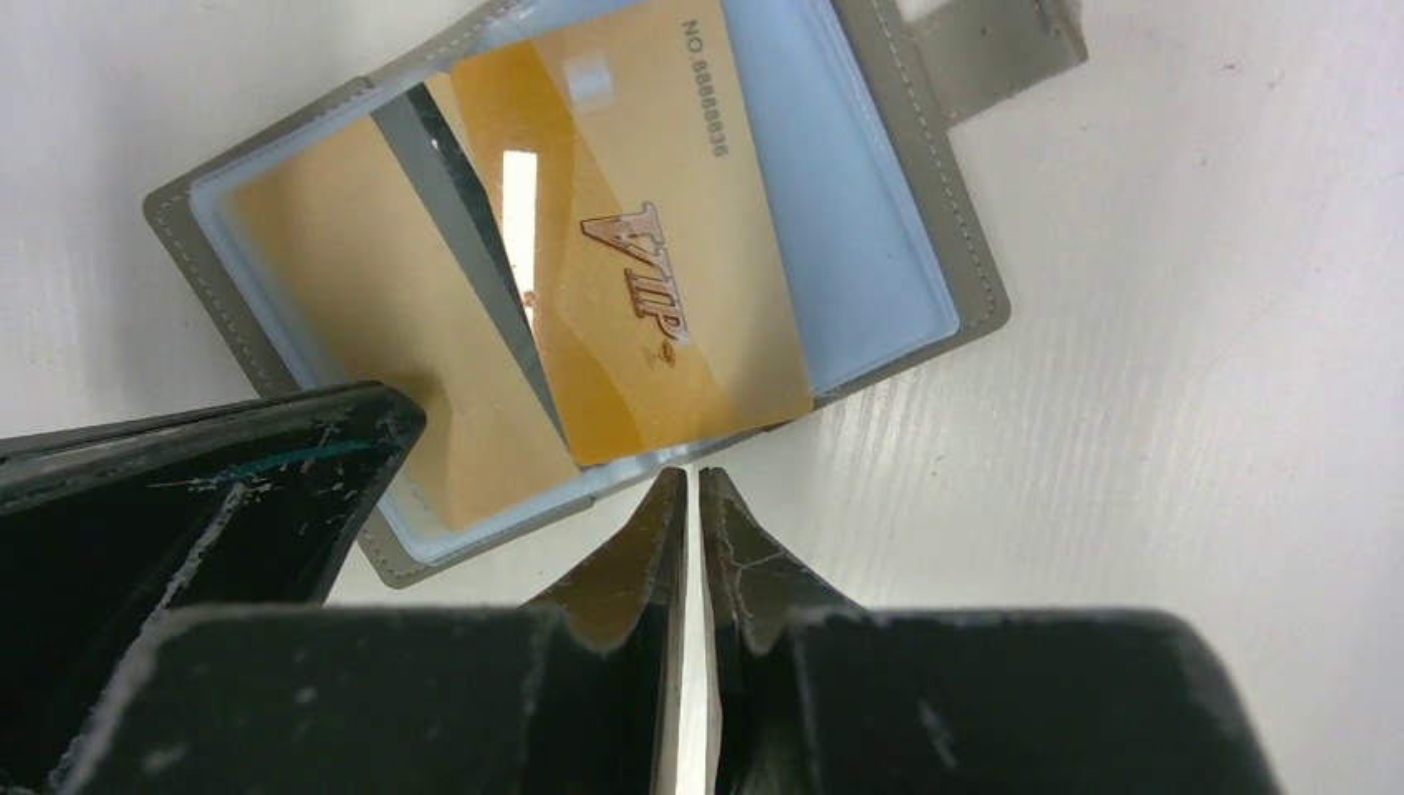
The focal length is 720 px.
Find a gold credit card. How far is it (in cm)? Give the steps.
Location: (601, 125)
Edge pixels: (510, 262), (766, 198)
Size in the image = √((766 - 510)² + (262 - 198)²) = 264 px
Actual size ≈ 5.4 cm
Distance = focal length · actual size / size in the image = 720 · 5.4 / 264 = 14.7 cm
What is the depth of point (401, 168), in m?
0.146
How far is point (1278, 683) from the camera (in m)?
0.171
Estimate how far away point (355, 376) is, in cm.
15.9
